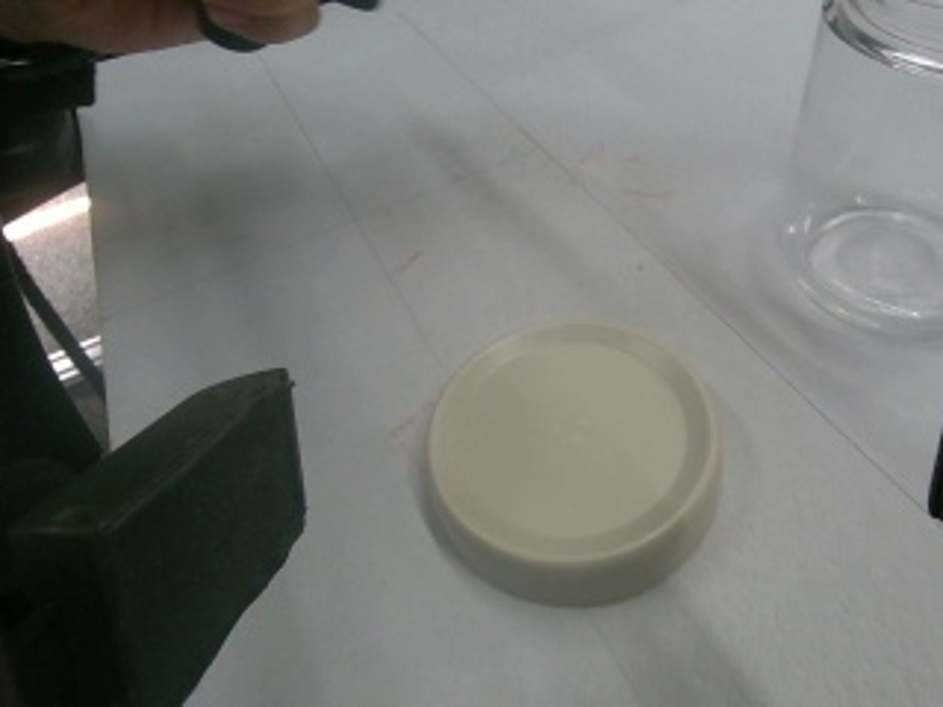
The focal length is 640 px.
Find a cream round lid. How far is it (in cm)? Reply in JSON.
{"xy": [570, 455], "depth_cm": 17.2}
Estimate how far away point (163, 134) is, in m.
0.338
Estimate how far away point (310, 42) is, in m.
0.396
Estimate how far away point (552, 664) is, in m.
0.156
